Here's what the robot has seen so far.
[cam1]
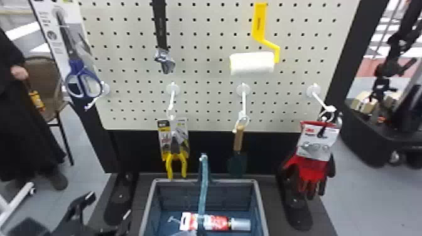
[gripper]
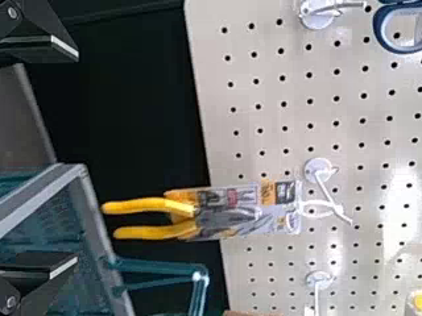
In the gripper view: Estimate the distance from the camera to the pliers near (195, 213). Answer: 29.5 cm
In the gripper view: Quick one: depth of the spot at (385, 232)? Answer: 37.4 cm
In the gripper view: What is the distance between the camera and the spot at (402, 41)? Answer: 29.0 cm
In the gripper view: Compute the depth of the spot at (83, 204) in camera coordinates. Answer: 30.4 cm
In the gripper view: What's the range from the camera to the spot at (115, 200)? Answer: 47.5 cm
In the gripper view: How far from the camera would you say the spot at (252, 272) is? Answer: 42.7 cm
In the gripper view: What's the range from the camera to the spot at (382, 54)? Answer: 29.7 cm
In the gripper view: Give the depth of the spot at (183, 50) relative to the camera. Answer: 37.0 cm
